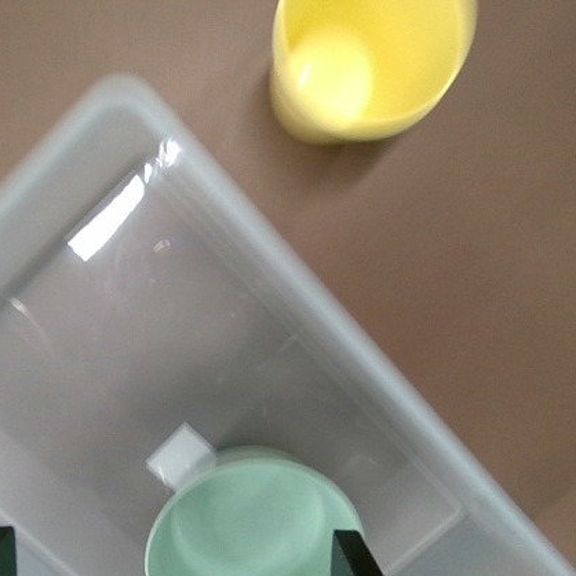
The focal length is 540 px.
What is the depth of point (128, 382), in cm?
31.5
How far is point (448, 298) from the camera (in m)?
0.313
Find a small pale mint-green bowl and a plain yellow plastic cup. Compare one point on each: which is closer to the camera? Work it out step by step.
Small pale mint-green bowl: pixel (237, 557), depth ≈ 34.3 cm
Plain yellow plastic cup: pixel (363, 68), depth ≈ 28.0 cm
Depths: 28.0 < 34.3
Closer to the camera: plain yellow plastic cup
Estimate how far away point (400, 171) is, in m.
0.298
